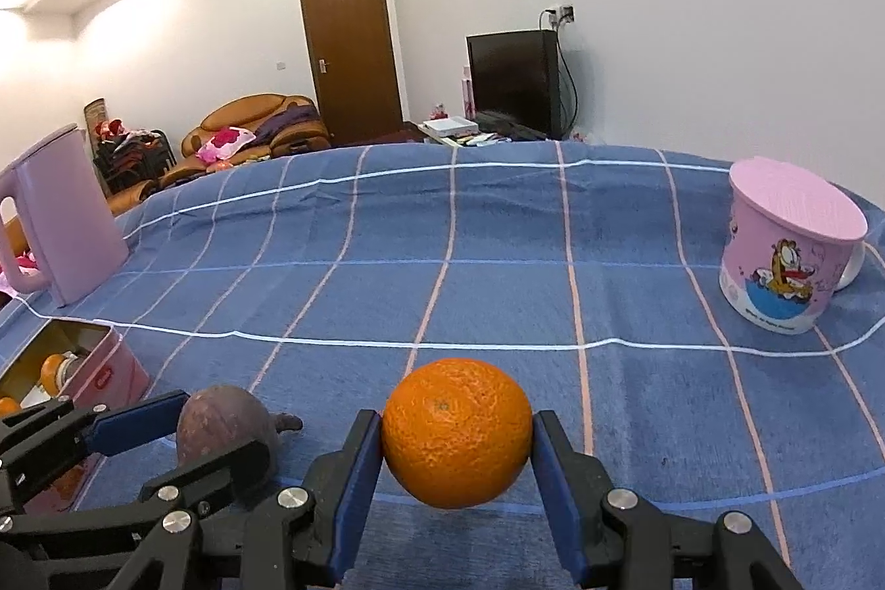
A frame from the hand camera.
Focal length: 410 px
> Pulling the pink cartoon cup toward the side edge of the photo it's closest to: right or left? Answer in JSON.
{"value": "right"}
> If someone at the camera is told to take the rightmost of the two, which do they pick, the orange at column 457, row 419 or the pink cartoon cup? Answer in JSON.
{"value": "the pink cartoon cup"}
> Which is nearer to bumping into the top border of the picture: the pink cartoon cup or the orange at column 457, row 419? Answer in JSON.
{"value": "the pink cartoon cup"}
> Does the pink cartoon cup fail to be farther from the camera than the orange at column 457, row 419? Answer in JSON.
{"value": "no"}
